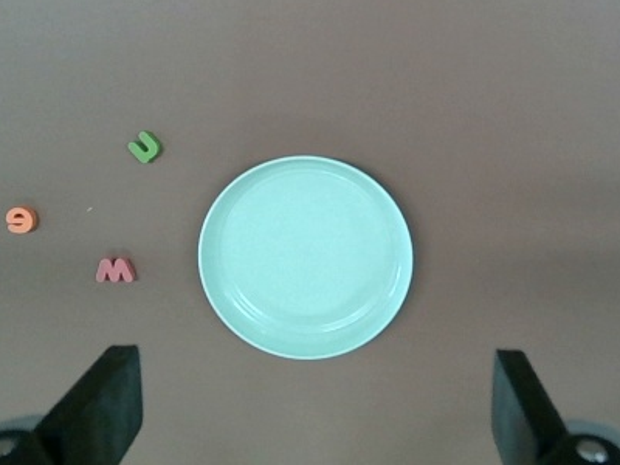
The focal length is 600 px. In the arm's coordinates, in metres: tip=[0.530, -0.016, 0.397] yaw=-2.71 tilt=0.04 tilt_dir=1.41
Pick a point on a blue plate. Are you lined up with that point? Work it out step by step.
Blue plate: at (304, 239)
Where the gripper would land: (355, 145)
Gap right in the image ≈ -0.050 m
Gap up in the image ≈ -0.089 m
Image right, in the arm's axes = (cos(yaw), sin(yaw)) = (cos(-2.71), sin(-2.71)) = (-0.908, -0.418)
Image up, in the arm's axes = (-sin(yaw), cos(yaw)) = (0.418, -0.908)
Move = gap right * image right + gap up * image up = -0.050 * (-0.908, -0.418) + (-0.089) * (0.418, -0.908) = (0.008, 0.102) m
Target = tip + move = (0.530, -0.016) + (0.008, 0.102) = (0.538, 0.086) m
Distance to move = sqrt(0.008^2 + 0.102^2) = 0.102 m
Lined up (within 0.02 m)? 0.102 >= 0.02, so no
